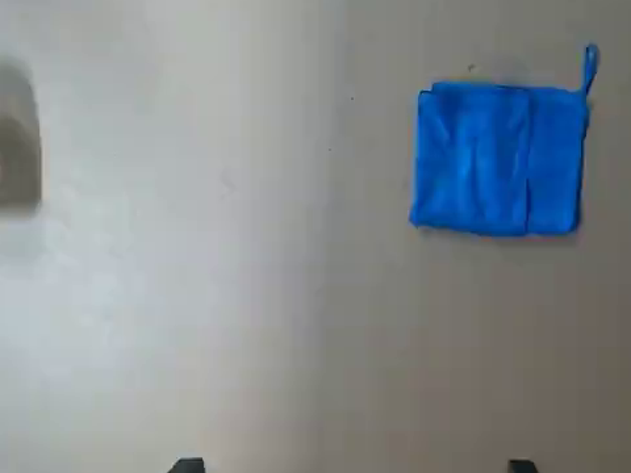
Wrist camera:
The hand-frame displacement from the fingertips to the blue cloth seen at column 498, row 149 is 4.7 in right, 5.9 in up and 14.8 in forward.
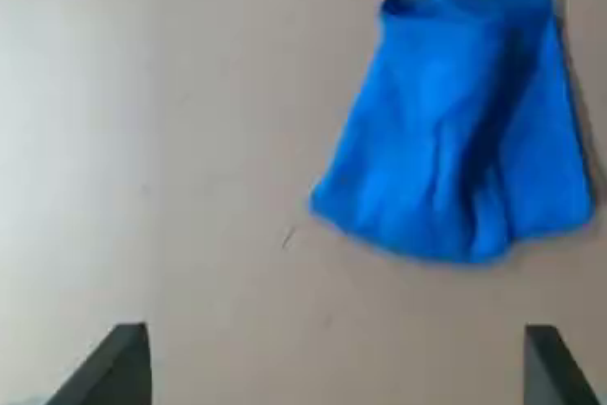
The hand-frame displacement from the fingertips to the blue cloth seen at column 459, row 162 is 2.0 in right, 0.2 in up and 7.1 in forward.
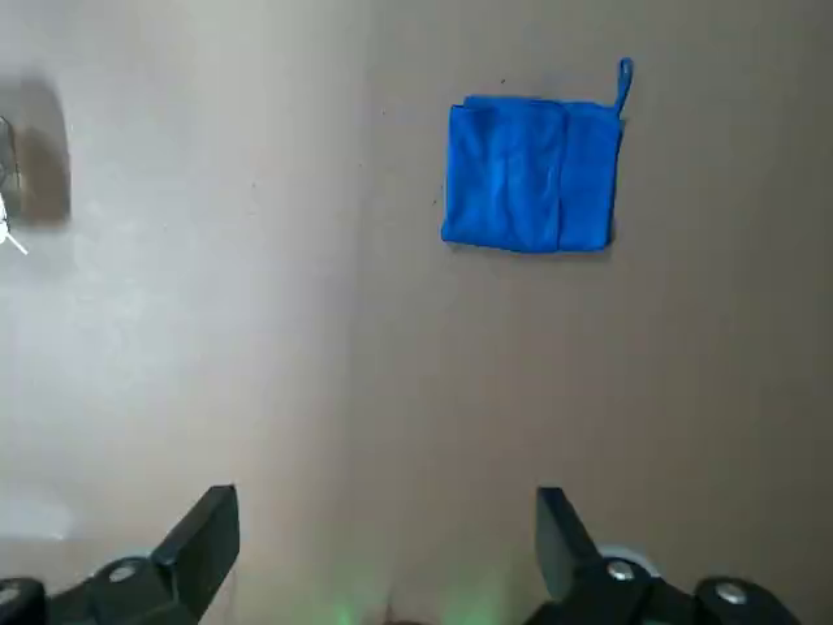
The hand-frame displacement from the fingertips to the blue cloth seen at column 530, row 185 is 4.7 in right, 5.6 in up and 14.6 in forward.
